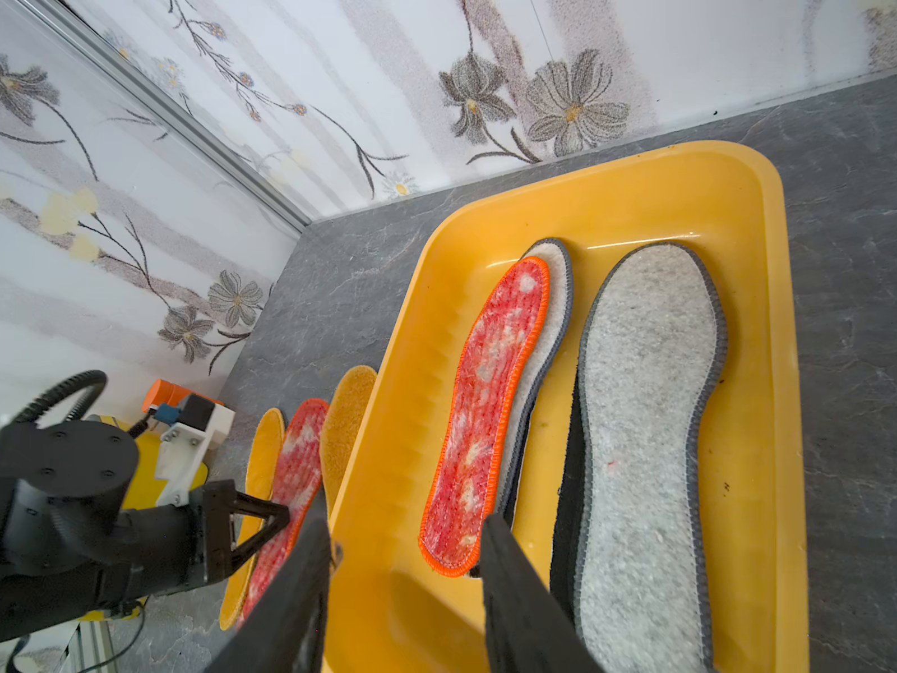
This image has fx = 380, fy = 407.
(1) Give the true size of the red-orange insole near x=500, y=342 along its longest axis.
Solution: 0.241 m
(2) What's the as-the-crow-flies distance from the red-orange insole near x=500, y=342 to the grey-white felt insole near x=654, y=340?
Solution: 0.105 m
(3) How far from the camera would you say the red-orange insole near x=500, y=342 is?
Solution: 0.313 m
